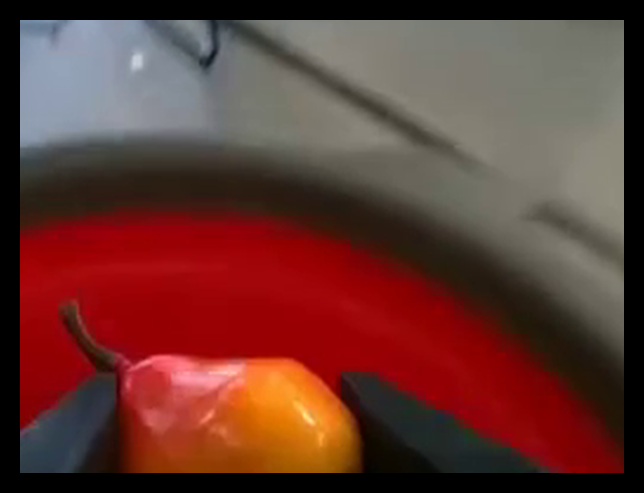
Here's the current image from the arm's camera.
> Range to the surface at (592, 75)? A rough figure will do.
Around 224 cm.
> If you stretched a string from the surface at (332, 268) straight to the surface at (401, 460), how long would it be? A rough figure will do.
Around 9 cm.
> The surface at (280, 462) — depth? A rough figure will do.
Around 9 cm.
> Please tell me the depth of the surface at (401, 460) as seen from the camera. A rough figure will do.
Around 8 cm.
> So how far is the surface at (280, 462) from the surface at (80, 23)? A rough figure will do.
Around 190 cm.
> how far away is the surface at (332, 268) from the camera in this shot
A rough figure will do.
Around 17 cm.
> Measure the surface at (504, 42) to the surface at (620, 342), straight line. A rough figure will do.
Around 219 cm.
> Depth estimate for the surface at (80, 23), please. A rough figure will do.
Around 180 cm.
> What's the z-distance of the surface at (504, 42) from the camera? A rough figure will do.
Around 223 cm.
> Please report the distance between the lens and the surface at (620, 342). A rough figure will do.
Around 16 cm.
